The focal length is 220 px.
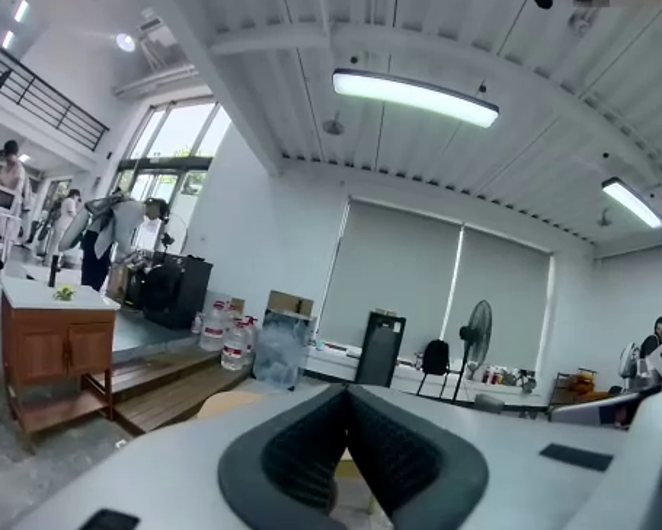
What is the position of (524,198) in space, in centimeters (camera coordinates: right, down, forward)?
(263.3, -95.5, 237.2)

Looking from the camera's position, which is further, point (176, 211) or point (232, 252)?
point (176, 211)

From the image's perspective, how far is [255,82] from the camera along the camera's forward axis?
1.813 metres

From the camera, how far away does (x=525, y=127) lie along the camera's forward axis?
1.395 m

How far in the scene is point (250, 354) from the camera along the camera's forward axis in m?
2.361

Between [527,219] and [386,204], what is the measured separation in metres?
2.316

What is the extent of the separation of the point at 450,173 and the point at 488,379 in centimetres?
289.1

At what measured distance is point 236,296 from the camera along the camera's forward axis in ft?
9.798

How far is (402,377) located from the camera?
2601 mm

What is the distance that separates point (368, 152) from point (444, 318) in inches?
97.02

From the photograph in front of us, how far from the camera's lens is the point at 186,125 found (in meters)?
4.079

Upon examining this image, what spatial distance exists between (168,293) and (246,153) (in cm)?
247.5

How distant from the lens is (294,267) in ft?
9.810

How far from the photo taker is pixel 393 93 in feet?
4.352

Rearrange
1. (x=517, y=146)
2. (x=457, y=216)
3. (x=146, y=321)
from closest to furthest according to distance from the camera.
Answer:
(x=517, y=146) < (x=146, y=321) < (x=457, y=216)

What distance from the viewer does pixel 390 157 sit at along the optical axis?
2.603 m

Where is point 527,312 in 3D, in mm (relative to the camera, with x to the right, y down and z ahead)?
(3078, 710, 2693)

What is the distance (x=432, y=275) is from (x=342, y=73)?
8.622ft

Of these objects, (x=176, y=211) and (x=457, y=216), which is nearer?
(x=457, y=216)

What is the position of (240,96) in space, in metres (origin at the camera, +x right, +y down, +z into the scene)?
(-0.910, -1.681, 1.858)

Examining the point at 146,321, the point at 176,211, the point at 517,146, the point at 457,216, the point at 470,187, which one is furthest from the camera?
the point at 176,211

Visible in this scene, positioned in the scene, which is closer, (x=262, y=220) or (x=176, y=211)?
(x=262, y=220)

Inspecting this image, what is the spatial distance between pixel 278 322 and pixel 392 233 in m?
1.956
